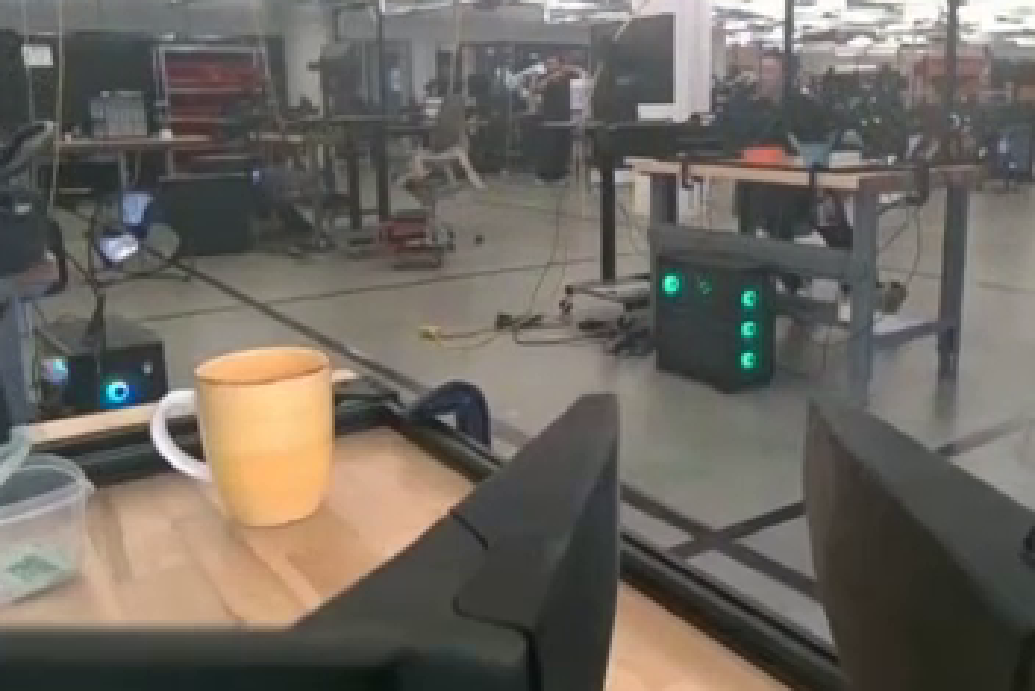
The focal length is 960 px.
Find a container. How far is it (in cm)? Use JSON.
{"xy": [1, 557], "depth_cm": 52.4}
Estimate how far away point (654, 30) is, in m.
4.486
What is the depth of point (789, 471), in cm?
296.4
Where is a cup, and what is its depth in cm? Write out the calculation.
Pixel: (260, 395)
Opposite edges: (242, 354), (242, 521)
Apparent size = 521 - 354 = 167 px
Physical size ≈ 11.0 cm
Distance from the camera = focal length × physical size / apparent size = 960 × 11.0 / 167 = 63.2 cm
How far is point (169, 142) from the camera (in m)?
4.998
